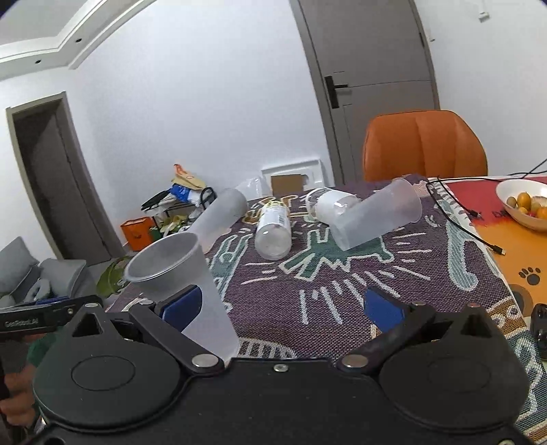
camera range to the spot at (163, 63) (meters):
1.57
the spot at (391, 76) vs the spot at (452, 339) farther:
spot at (391, 76)
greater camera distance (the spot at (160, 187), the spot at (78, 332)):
spot at (160, 187)
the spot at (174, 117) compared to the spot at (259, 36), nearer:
spot at (259, 36)
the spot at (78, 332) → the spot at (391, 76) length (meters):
1.81
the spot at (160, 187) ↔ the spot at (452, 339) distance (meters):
2.41
